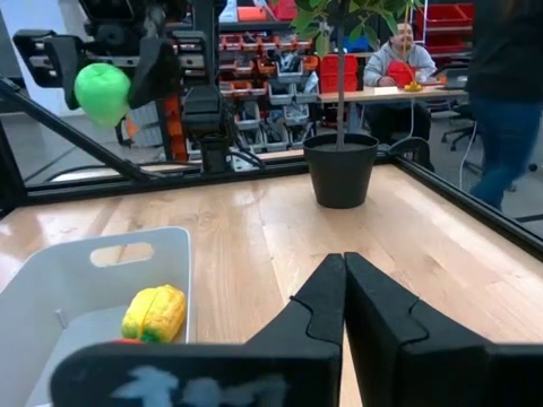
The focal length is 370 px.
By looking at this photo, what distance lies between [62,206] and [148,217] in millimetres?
179

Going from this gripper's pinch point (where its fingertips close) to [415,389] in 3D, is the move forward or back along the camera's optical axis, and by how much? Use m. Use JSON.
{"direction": "back", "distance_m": 0.058}

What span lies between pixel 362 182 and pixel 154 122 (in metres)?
2.535

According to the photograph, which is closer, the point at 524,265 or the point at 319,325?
the point at 319,325

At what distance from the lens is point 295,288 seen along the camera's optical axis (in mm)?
400

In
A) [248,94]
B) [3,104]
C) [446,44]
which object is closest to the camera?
[3,104]

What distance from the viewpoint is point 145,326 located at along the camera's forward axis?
310mm

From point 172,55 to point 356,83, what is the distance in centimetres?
221.8

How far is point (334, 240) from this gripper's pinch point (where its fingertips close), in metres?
0.388

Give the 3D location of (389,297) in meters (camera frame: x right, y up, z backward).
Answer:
(0.024, -0.019, -0.072)

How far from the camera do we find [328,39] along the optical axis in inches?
21.06

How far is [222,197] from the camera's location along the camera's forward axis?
0.653 meters

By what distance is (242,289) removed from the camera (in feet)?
1.328

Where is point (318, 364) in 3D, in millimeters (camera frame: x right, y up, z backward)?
(5, -15, -34)

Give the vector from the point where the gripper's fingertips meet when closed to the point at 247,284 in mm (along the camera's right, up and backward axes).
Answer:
(-47, -72, -305)

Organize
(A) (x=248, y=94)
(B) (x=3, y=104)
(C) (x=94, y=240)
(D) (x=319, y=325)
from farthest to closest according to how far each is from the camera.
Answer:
(A) (x=248, y=94), (B) (x=3, y=104), (C) (x=94, y=240), (D) (x=319, y=325)

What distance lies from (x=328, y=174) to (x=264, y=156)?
28.0cm

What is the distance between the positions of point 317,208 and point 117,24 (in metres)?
0.362

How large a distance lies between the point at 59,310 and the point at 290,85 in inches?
79.33

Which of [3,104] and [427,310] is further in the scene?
[3,104]

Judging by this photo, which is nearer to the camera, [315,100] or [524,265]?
[524,265]

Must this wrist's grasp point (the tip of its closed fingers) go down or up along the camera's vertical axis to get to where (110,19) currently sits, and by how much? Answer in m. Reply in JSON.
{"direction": "up", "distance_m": 0.202}

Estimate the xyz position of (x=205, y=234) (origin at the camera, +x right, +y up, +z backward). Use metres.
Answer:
(-0.093, -0.045, -0.533)

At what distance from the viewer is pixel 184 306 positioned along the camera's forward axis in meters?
0.356

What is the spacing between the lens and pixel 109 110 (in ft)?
1.097

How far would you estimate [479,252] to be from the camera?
428 millimetres

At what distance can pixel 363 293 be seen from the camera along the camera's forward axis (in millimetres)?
77
